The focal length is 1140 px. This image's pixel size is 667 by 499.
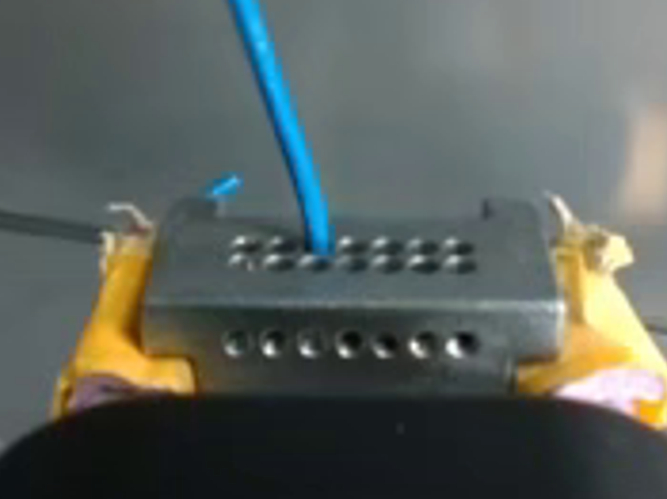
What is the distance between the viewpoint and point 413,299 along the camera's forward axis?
0.387 feet

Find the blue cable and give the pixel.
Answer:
(257, 24)

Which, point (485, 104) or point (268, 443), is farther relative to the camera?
point (485, 104)

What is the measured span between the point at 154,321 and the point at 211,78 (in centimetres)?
11.7

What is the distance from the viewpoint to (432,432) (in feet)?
0.28

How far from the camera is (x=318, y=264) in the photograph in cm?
12.5

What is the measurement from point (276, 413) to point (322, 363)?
0.03 metres

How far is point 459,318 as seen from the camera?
11.8 cm

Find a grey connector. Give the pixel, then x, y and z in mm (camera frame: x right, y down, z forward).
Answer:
(352,283), at (2, 4, 120)

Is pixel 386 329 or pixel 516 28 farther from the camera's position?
pixel 516 28

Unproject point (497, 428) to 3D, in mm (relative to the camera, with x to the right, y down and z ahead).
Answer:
(12, 13, 86)

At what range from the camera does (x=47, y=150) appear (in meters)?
0.24

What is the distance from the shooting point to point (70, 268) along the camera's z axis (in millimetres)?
248

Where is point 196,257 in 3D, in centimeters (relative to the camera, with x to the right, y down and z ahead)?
(-1.5, 0.1, 12.6)

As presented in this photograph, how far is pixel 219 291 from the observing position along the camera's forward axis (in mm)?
120

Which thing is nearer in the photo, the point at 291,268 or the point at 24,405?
the point at 291,268

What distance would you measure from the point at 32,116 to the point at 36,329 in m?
0.05

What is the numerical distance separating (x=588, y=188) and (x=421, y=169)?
3.2cm

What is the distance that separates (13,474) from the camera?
0.08m
